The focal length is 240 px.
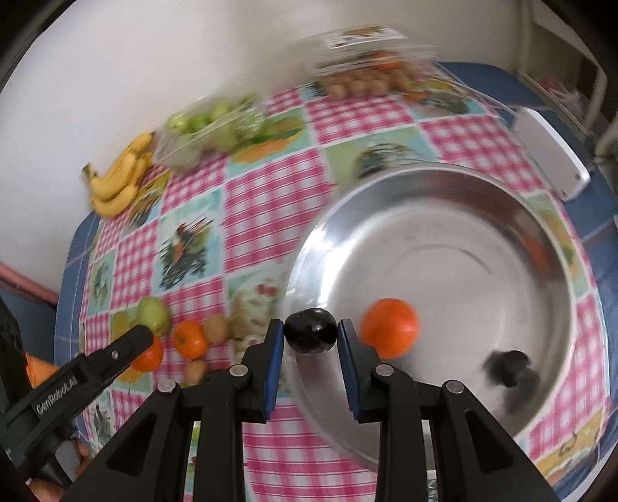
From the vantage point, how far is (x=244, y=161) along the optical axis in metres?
0.279

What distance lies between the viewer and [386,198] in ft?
0.602

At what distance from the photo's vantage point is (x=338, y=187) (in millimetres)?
224

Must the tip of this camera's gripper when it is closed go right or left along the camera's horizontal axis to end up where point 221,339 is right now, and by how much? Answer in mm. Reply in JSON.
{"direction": "left", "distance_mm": 76}

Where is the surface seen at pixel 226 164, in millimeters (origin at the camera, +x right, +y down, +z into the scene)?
(-112, -139, 290)

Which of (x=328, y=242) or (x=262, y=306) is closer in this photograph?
(x=328, y=242)

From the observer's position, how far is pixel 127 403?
0.694 ft

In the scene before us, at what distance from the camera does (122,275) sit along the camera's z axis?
0.293m

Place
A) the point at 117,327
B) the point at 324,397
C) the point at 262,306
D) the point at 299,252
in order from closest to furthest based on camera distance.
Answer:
the point at 324,397 → the point at 299,252 → the point at 262,306 → the point at 117,327

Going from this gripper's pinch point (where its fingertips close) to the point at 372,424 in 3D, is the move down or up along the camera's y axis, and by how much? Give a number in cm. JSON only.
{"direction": "down", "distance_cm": 7.8}

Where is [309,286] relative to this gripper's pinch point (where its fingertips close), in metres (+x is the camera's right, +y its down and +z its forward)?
(0.000, -0.020, 0.047)

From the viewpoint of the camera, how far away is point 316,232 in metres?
0.176

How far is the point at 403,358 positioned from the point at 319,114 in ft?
1.021

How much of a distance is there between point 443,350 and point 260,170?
0.265m

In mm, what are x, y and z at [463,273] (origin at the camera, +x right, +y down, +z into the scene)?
(126, 7, 162)

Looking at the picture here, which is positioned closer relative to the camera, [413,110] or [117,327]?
[413,110]

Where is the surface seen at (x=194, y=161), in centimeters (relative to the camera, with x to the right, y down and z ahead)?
(-16.6, -15.1, 29.4)

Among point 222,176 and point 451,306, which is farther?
point 222,176

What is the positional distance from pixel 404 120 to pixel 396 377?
0.278 metres

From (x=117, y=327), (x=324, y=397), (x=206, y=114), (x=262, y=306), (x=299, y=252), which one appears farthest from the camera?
(x=206, y=114)

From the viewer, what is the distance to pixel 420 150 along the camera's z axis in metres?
0.211

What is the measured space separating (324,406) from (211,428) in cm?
10.7

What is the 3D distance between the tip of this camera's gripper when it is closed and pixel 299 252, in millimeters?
64

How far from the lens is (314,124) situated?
0.269m

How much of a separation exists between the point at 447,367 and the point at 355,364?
0.358 ft

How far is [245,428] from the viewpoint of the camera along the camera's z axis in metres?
0.167

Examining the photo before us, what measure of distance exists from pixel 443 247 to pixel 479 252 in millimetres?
35
